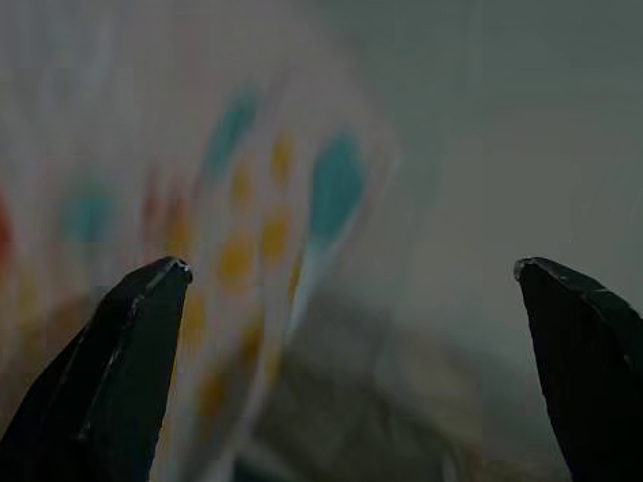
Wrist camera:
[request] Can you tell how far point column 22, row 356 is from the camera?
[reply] 108 millimeters
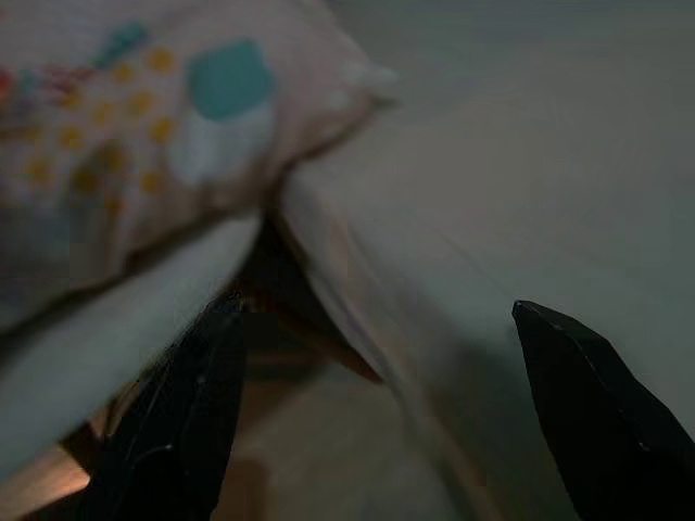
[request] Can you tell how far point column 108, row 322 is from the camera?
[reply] 282 millimeters
